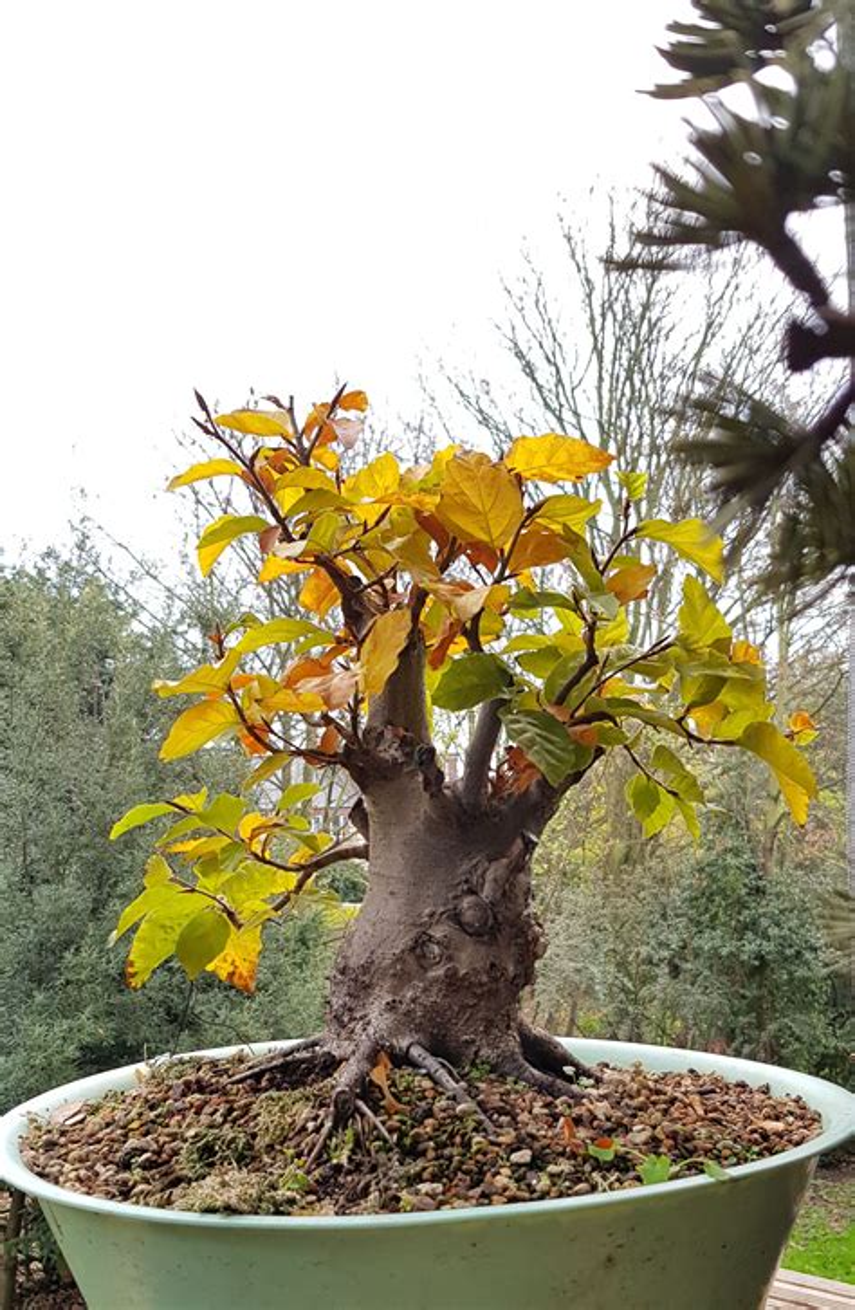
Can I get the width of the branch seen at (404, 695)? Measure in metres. 0.021 m.
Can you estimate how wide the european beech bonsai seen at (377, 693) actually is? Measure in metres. 0.326 m.
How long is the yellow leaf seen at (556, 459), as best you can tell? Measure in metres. 0.049 m.
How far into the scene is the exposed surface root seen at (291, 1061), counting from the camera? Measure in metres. 0.901 m.
